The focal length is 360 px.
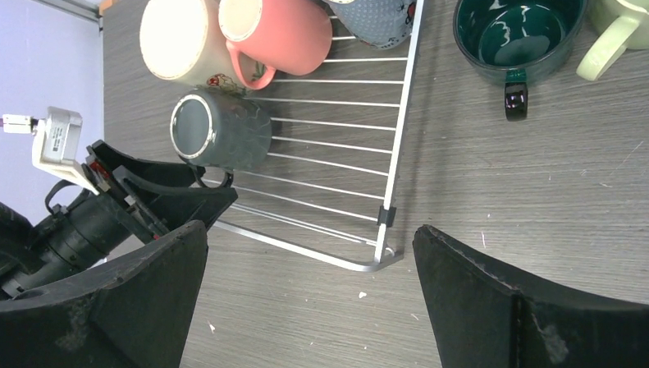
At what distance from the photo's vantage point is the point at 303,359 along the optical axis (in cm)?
46.9

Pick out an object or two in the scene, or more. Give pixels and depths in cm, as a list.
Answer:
- dark teal mug (518, 25): 33.7 cm
- pale green mug (637, 16): 23.7 cm

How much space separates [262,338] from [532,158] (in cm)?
41.4

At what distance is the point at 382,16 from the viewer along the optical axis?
1.025 feet

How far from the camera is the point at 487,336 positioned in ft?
0.288

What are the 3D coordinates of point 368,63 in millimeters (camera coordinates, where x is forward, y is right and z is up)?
(422, 52, 142)

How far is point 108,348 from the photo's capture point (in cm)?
7.7

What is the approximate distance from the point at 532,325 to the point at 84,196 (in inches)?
14.51

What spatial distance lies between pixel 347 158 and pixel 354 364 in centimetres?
25.1

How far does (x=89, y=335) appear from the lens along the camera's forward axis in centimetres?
7.0

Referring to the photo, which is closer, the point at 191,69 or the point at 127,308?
the point at 127,308

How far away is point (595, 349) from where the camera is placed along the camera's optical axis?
0.183 feet

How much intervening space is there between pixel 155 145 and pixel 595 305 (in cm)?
68.2

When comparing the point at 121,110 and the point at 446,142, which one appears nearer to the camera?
the point at 446,142

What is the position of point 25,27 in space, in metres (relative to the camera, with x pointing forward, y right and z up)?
(0.684, -0.590, 0.309)

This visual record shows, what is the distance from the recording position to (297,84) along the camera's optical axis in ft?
1.561

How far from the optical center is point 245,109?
1.434 ft

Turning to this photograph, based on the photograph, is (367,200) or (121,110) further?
(121,110)
